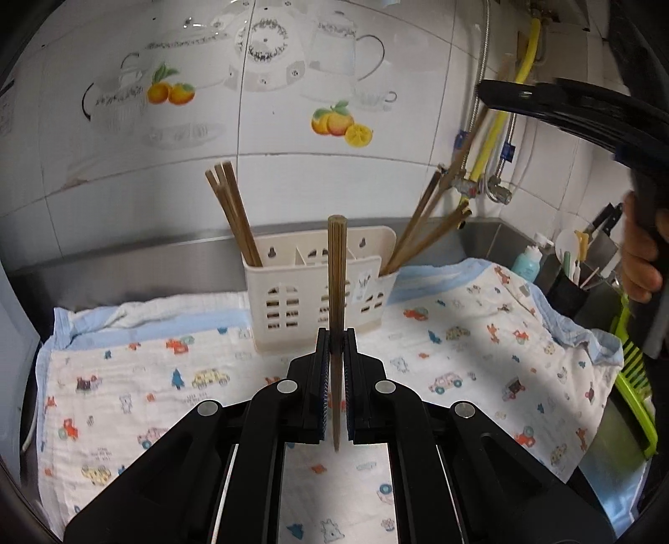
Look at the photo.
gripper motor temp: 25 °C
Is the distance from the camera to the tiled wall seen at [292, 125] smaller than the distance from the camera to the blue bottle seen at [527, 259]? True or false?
true

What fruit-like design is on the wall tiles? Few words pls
orange and yellow citrus fruit with leaves

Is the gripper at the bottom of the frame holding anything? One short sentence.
Yes, it's holding brown chopsticks upright between its jaws.

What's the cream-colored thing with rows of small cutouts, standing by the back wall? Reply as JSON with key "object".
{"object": "chopstick holder"}

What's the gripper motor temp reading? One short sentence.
The gripper motor temp reads 25 °C.

